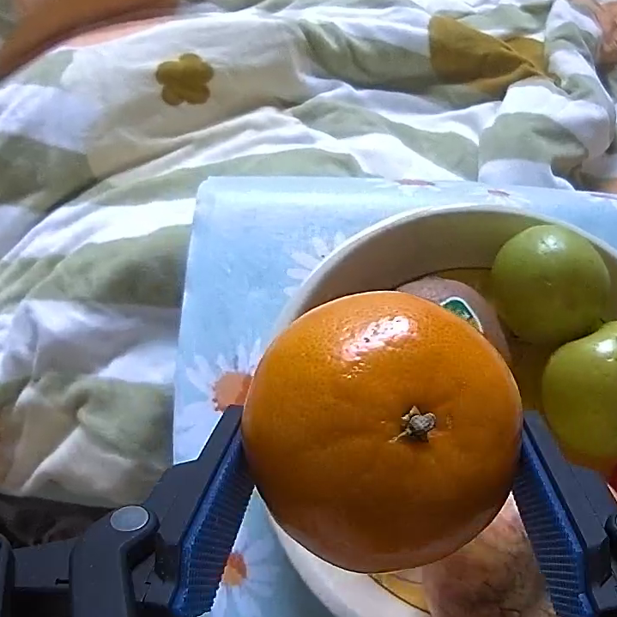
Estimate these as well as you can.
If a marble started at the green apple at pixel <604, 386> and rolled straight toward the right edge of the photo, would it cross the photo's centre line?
No
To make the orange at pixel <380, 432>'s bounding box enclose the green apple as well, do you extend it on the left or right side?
Right
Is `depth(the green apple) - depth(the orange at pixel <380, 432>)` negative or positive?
Positive
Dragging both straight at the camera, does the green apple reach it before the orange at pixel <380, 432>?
No
